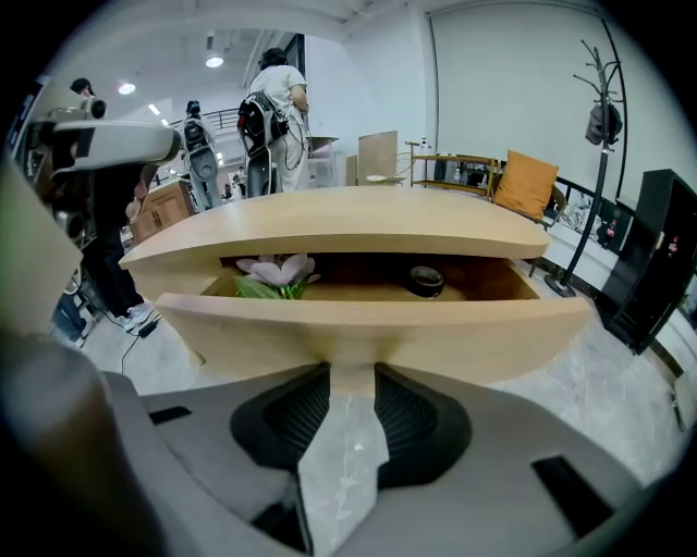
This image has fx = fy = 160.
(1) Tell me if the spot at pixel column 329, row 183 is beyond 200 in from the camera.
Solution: Nope
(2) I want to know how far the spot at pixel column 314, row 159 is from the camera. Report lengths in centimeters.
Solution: 189.6 cm
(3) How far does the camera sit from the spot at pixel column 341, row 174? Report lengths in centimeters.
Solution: 216.7 cm
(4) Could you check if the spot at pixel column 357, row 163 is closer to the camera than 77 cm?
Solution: Nope
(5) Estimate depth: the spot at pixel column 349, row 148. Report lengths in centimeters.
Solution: 188.0 cm
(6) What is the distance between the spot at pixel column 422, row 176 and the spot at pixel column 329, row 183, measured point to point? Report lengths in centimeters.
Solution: 145.2 cm
